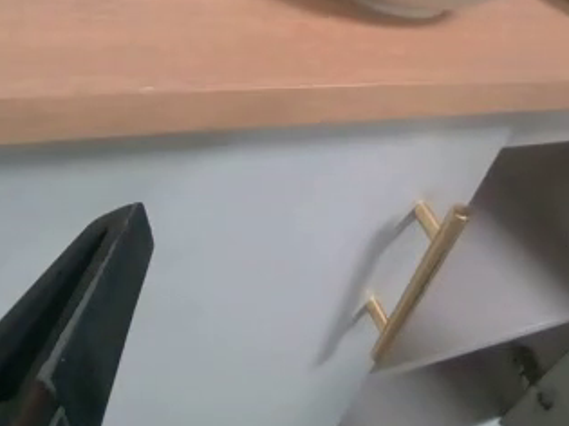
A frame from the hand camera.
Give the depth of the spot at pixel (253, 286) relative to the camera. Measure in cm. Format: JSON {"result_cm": 33.7}
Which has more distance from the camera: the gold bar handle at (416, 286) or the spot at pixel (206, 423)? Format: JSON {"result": "spot at pixel (206, 423)"}
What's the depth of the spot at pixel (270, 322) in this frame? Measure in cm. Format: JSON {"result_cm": 37.6}
